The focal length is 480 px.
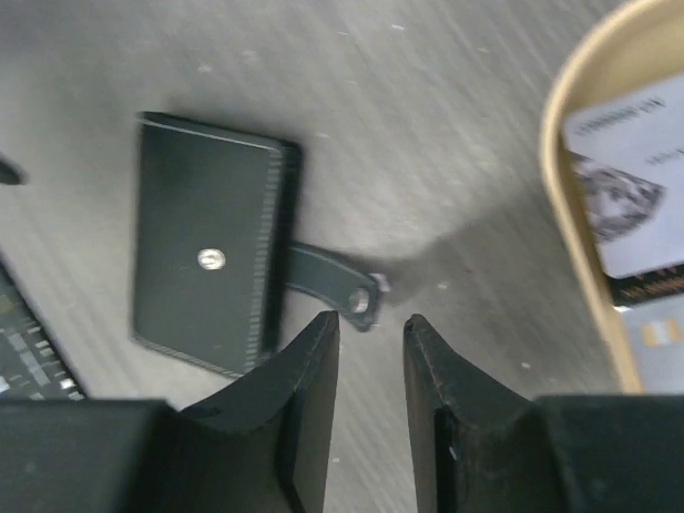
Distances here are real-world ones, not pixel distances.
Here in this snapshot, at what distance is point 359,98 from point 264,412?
14.2cm

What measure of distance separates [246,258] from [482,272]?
9.3 cm

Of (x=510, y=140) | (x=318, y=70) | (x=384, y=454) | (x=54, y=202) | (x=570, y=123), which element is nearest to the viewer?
(x=570, y=123)

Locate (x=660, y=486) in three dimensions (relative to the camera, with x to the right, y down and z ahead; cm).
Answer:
(2.0, 1.5, 2.8)

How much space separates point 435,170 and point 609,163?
0.060m

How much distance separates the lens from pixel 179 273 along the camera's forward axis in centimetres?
20.9

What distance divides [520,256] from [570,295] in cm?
2.3

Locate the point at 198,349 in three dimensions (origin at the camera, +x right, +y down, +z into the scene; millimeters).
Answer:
(-62, 41, 213)

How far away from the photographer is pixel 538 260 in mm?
172

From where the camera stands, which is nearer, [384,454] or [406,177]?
[406,177]

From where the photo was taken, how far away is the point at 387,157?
0.610 feet

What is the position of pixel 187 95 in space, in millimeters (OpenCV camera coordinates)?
(-67, -70, 215)

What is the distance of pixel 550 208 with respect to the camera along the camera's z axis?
167mm

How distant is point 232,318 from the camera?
0.203 meters

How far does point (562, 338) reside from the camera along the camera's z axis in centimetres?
17.4

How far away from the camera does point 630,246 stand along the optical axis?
0.144m

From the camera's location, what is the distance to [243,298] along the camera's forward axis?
199 mm

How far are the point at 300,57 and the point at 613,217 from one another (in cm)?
13.0

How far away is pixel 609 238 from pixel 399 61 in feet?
0.317

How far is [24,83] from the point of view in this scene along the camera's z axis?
0.821ft

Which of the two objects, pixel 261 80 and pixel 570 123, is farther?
pixel 261 80

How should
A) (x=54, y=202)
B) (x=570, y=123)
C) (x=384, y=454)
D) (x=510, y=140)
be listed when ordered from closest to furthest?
(x=570, y=123) < (x=510, y=140) < (x=384, y=454) < (x=54, y=202)

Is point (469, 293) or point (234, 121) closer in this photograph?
point (469, 293)
